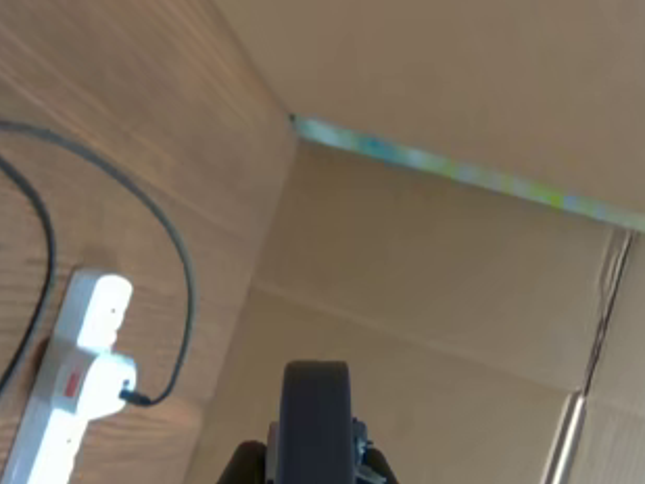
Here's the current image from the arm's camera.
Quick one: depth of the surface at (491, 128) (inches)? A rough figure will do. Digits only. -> 27
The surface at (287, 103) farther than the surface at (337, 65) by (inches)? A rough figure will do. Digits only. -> 7
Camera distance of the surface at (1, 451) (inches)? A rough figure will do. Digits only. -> 19
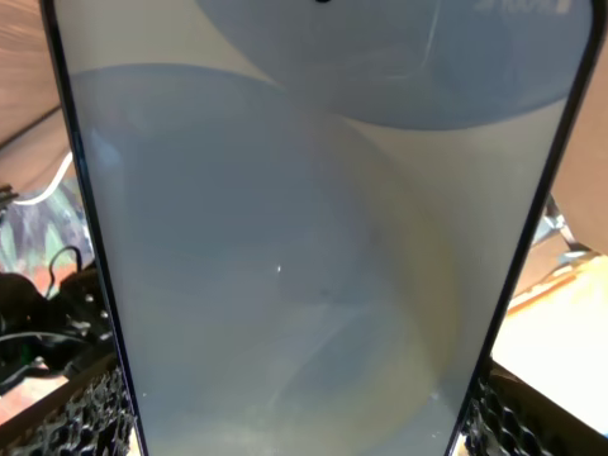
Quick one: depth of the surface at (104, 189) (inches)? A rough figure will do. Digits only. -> 3
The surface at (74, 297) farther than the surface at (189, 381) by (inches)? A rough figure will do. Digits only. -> 12
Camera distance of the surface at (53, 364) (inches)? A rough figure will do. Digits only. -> 19
